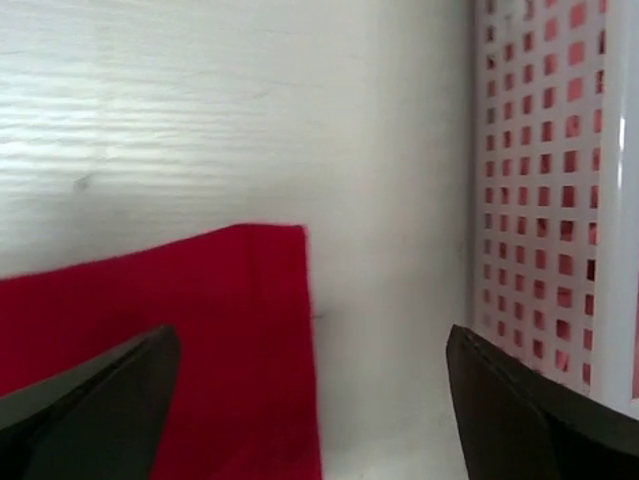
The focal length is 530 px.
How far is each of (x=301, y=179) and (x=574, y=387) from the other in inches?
4.67

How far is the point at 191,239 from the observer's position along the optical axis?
19.1 centimetres

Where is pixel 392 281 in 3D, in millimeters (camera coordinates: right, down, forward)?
(31, 18, 226)

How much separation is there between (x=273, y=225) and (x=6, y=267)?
0.09 meters

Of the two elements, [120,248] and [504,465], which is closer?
[504,465]

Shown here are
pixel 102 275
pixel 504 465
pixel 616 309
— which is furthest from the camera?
pixel 102 275

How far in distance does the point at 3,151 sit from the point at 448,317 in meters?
0.18

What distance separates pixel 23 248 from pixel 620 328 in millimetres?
177

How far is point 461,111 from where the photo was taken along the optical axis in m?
0.23

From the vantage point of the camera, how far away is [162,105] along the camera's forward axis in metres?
0.18

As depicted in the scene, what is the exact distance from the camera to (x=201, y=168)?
0.626 feet

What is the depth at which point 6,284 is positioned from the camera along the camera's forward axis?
16.9 cm

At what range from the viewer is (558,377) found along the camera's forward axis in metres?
0.16

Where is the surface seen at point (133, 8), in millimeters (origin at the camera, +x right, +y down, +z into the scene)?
(-60, -75, 178)

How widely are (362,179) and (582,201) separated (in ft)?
0.31

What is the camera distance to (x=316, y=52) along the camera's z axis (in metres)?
0.20

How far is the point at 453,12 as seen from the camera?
22.7 cm

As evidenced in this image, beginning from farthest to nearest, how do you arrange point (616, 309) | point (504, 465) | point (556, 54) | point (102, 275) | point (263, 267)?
point (263, 267) → point (102, 275) → point (556, 54) → point (616, 309) → point (504, 465)

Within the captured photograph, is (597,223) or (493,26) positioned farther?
(493,26)

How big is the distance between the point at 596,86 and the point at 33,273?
0.570ft

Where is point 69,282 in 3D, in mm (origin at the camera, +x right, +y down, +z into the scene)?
(-82, 14, 176)

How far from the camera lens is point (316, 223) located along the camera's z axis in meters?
0.21

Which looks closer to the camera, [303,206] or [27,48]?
[27,48]
